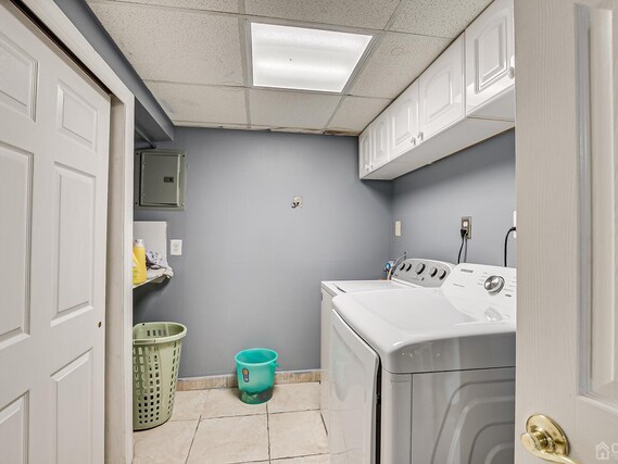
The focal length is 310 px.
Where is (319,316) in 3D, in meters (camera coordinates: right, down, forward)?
(0.10, 0.75, 2.69)

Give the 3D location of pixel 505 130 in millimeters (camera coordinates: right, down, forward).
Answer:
(978, -502, 1513)

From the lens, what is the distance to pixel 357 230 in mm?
2769

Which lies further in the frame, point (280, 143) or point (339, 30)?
point (280, 143)

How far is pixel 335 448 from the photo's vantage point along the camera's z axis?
4.55ft

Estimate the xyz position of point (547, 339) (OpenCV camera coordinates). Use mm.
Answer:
(404, 182, 514)

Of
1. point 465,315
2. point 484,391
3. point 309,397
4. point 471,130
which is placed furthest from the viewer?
point 309,397

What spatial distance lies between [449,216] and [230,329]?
75.0 inches

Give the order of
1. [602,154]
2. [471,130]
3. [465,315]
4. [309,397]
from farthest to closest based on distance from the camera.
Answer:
1. [309,397]
2. [471,130]
3. [465,315]
4. [602,154]

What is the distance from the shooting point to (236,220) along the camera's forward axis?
8.48 ft

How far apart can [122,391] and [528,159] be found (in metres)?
1.95

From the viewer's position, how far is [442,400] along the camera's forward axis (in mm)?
923

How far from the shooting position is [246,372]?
2258 millimetres

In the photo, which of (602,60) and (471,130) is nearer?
(602,60)

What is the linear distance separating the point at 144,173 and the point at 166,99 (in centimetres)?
69

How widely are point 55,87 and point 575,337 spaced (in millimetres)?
1647

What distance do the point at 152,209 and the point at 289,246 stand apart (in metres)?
1.15

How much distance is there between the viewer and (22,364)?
976 millimetres

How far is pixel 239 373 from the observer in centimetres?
230

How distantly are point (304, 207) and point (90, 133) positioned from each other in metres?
1.63

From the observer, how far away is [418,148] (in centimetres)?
177

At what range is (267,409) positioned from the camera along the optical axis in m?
2.23

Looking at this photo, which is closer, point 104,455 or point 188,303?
point 104,455
